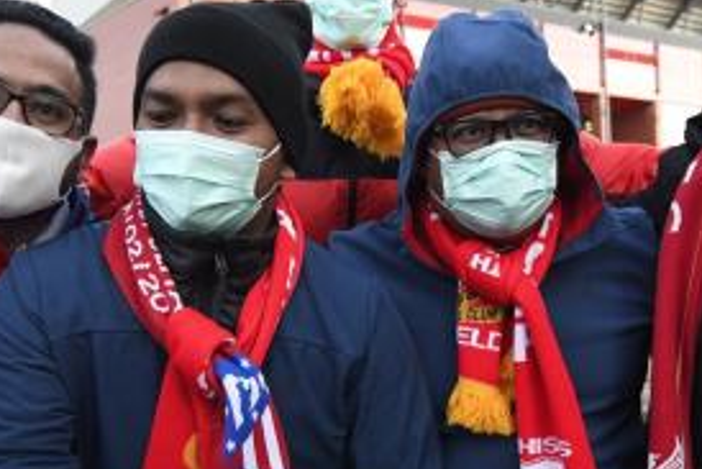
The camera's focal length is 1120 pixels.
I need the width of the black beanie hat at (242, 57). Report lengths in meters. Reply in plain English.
The width of the black beanie hat at (242, 57) is 0.19 m.
